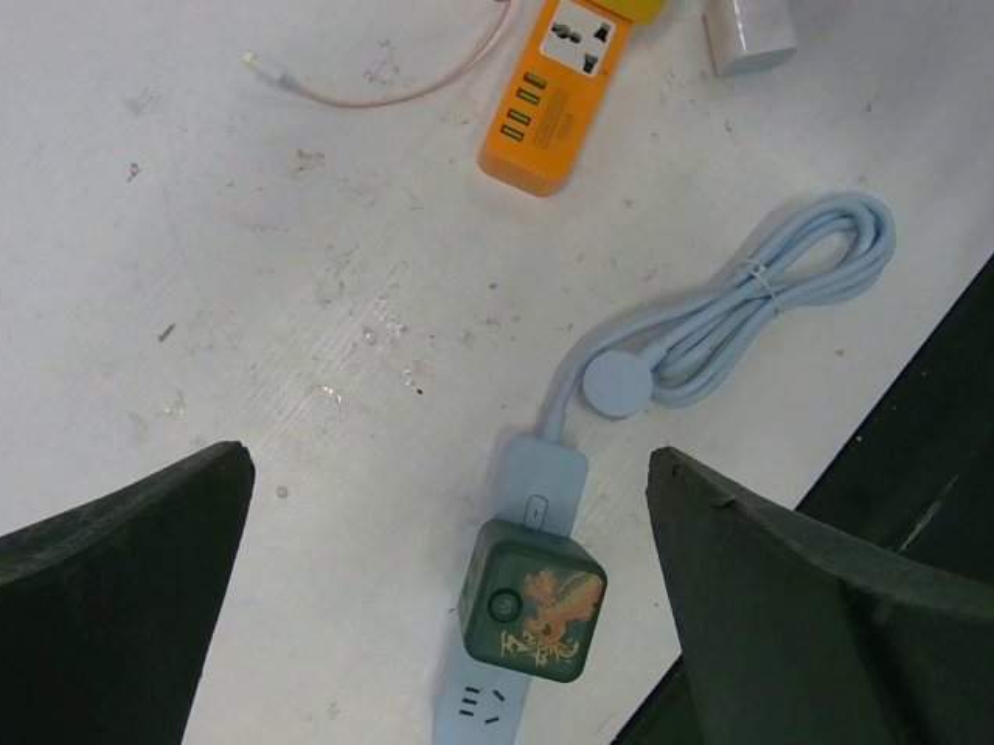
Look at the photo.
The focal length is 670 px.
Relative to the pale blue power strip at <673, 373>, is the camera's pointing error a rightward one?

no

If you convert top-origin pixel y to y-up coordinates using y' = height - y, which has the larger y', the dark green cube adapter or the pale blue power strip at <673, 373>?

the pale blue power strip

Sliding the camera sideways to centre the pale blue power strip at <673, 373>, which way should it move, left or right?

right

